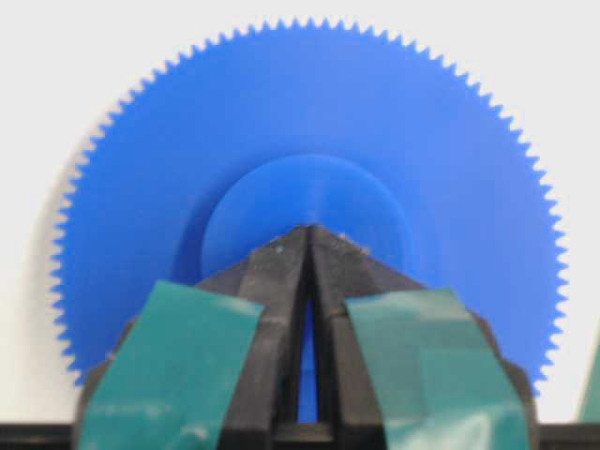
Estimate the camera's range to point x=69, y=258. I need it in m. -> Depth: 0.160 m.
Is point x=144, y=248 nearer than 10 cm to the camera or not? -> No.
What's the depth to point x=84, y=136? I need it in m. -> I'd estimate 0.156 m.
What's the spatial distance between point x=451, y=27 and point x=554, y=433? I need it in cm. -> The distance is about 11.8 cm.
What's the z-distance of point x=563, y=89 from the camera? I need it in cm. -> I'd estimate 16.0 cm.
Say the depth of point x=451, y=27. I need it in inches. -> 6.3 in from the camera.
